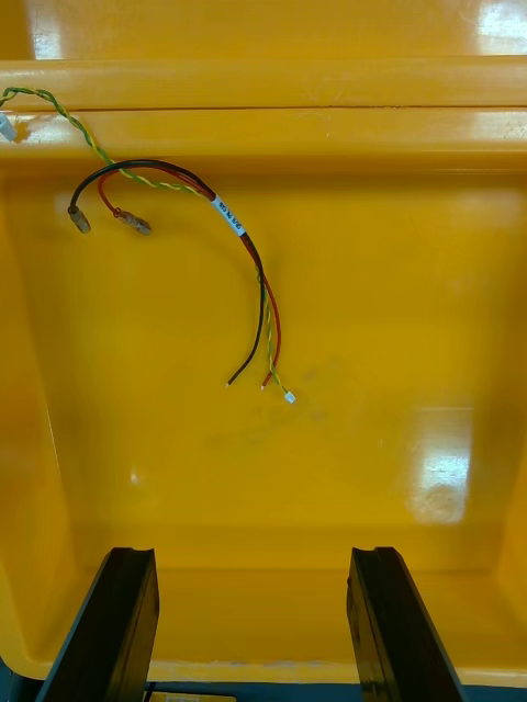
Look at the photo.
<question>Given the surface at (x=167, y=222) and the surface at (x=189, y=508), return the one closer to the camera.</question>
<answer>the surface at (x=167, y=222)</answer>
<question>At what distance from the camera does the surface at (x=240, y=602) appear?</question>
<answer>about 11.4 inches</answer>
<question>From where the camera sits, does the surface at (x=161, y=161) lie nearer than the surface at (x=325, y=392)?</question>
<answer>yes</answer>
